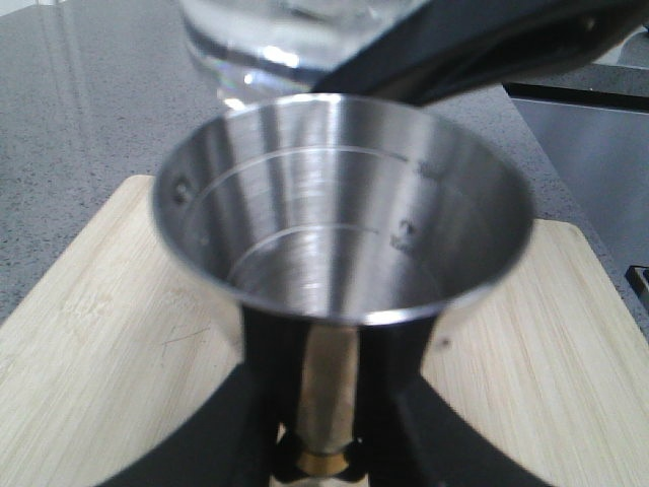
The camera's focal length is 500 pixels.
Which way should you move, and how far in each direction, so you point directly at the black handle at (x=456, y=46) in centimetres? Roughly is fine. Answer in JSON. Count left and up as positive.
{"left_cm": -2, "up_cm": 7}

